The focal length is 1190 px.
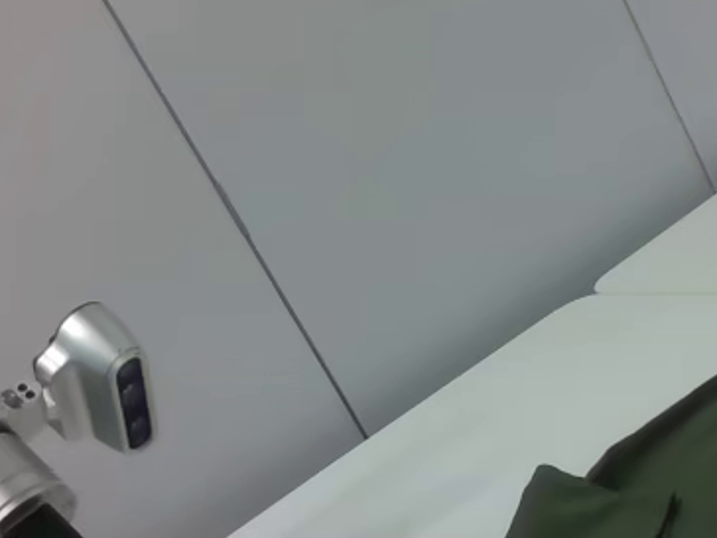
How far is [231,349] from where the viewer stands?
3.010 feet

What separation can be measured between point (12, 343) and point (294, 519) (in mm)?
237

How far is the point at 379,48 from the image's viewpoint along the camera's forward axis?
37.52 inches

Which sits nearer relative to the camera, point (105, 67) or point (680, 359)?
point (680, 359)

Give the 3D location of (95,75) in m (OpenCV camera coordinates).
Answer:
(-0.189, -0.139, 0.888)

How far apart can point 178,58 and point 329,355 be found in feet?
0.828

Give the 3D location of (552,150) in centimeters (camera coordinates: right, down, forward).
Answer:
(16.4, -10.0, 100.4)

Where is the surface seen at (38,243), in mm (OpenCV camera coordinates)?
(-227, -18, 875)

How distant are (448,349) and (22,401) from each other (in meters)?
0.427

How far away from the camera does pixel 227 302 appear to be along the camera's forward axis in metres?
0.917

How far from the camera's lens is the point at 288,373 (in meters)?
0.931

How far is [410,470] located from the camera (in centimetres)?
79.7

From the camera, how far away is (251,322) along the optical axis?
3.026ft

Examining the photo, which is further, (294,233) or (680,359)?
(294,233)

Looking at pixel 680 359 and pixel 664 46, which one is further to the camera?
pixel 664 46

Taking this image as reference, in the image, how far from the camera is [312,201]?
0.937m

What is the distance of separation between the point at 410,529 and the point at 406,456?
12.3 cm

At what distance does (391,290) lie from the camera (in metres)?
0.958

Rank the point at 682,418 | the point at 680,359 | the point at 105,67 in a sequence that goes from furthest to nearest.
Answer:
1. the point at 105,67
2. the point at 680,359
3. the point at 682,418

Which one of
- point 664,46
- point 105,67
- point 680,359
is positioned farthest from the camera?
point 664,46

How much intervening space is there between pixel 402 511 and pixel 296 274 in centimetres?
25.7

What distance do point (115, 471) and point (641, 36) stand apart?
1.858 ft

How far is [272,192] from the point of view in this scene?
3.045ft
